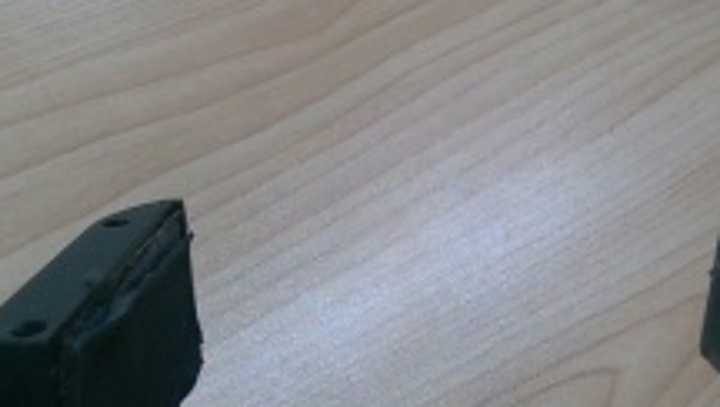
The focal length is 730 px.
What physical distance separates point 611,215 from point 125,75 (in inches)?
5.20

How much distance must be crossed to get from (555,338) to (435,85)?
0.079m

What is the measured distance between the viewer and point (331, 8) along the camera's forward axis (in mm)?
216

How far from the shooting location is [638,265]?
180 mm

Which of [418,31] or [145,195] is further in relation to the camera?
[418,31]

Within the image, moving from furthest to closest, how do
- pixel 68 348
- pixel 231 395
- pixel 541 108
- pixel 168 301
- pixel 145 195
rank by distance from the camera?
pixel 541 108, pixel 145 195, pixel 231 395, pixel 168 301, pixel 68 348

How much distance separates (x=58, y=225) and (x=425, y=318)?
0.282 feet

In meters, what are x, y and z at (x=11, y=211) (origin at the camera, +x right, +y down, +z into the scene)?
(-0.079, 0.002, 0.169)

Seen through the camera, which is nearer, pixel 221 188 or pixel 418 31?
pixel 221 188

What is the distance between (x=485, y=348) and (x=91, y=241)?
98 millimetres

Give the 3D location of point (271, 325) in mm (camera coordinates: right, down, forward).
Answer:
(-19, 27, 161)

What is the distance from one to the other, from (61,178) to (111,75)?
0.033 meters

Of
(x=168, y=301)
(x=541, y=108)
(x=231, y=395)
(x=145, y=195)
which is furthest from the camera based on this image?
(x=541, y=108)

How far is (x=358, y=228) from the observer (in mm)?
177

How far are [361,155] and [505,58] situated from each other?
0.057 metres

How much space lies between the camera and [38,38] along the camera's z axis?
0.646 ft

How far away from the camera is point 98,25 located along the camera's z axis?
20.2 centimetres

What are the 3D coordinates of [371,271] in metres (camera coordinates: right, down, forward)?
(0.003, 0.016, 0.171)

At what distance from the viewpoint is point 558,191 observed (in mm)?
189

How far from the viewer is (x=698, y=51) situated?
0.740 ft

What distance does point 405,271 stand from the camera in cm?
17.2

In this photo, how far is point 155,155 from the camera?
0.182 meters
